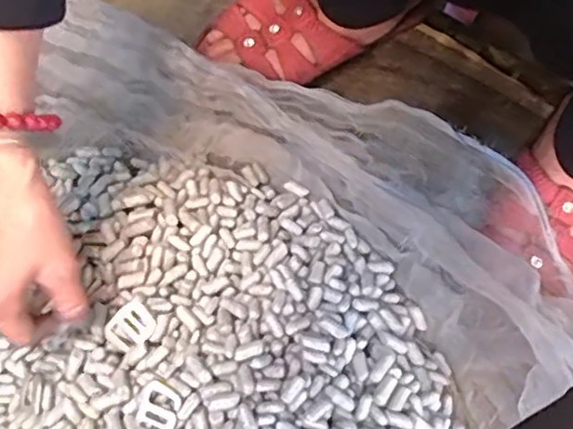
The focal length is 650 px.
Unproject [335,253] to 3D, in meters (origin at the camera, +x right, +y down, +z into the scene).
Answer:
(0.036, 0.029, 0.476)

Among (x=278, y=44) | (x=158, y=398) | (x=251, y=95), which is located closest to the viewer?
(x=158, y=398)

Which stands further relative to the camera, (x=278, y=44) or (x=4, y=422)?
(x=278, y=44)

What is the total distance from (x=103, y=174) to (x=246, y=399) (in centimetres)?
22.0

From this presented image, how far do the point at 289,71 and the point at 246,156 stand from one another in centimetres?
7.7

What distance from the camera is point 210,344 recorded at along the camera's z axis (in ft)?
1.38

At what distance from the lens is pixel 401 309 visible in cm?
46.9

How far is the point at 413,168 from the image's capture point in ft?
1.50

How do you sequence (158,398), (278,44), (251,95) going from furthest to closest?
1. (278,44)
2. (251,95)
3. (158,398)

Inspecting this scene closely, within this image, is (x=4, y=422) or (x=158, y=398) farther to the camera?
(x=4, y=422)

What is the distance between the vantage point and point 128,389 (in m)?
0.42

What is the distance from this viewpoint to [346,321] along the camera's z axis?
0.45 meters

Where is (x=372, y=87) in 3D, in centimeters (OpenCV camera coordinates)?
(7.3, -10.8, 54.9)

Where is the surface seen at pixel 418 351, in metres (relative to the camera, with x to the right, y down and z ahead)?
(0.093, 0.097, 0.458)

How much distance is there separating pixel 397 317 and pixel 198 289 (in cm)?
14.3

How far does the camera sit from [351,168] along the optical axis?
41.4cm

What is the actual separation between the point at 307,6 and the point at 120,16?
154 millimetres

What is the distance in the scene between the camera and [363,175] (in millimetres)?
412

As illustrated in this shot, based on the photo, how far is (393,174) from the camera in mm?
470

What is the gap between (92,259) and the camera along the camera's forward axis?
0.47m

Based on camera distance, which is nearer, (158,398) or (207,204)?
(158,398)

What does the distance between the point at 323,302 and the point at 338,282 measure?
2.0cm

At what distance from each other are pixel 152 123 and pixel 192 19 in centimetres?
11.5
